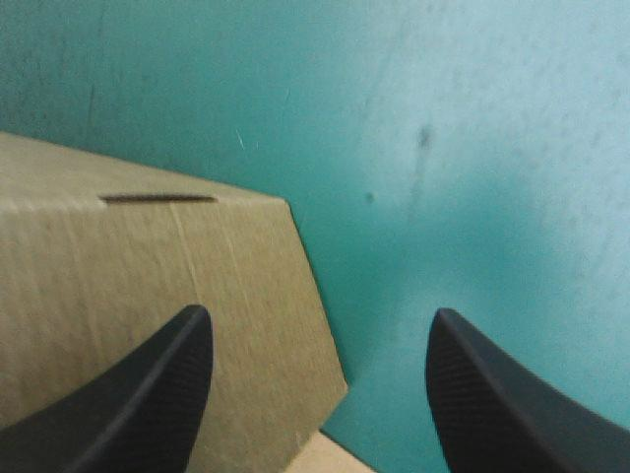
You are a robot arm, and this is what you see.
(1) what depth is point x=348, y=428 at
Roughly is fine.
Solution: 25 cm.
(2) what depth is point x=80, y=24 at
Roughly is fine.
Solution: 29 cm.
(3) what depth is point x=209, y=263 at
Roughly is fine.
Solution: 17 cm.
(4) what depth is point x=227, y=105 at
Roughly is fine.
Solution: 26 cm.
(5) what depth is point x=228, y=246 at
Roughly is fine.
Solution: 18 cm.
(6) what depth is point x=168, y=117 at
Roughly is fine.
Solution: 27 cm.
